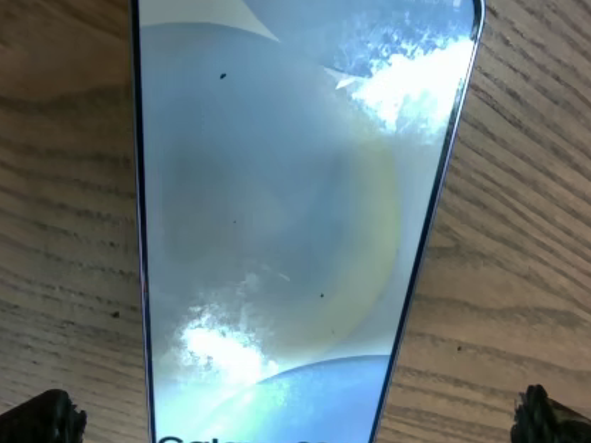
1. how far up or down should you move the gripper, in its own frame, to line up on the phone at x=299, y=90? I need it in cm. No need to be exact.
Move 6 cm up.
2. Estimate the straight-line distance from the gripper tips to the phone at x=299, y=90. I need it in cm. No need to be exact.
I'd put it at 7 cm.
